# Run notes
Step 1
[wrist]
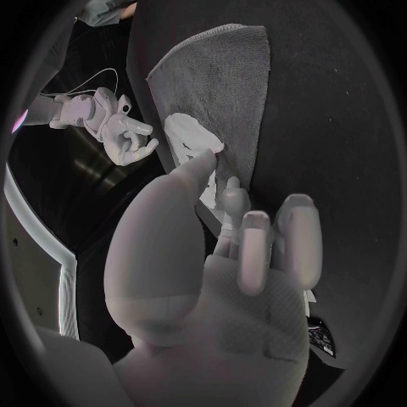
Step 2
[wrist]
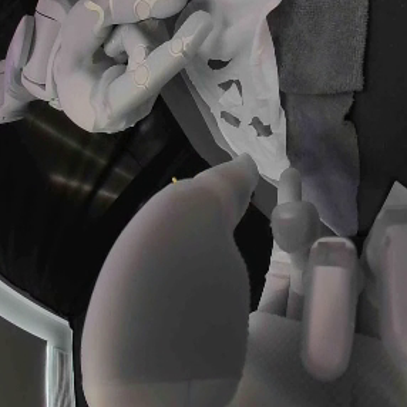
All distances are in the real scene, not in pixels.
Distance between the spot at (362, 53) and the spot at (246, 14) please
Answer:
84 millimetres
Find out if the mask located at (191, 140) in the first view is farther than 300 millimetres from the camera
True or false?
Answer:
False
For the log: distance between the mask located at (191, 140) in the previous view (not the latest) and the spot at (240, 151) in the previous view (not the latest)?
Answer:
117 millimetres
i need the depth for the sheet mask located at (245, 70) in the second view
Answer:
156 millimetres
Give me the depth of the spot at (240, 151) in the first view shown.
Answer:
122 millimetres
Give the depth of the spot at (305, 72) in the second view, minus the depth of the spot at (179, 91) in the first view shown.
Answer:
-49 millimetres
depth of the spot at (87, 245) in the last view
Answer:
1298 millimetres
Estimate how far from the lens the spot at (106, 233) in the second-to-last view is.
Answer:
956 millimetres
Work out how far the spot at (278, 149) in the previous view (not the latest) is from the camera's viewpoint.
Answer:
82 millimetres
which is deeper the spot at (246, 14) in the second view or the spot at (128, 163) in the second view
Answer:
The spot at (128, 163) in the second view
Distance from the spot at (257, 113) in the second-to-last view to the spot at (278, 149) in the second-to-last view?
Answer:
31 millimetres
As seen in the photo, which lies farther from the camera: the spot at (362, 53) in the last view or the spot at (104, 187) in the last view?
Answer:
The spot at (104, 187) in the last view
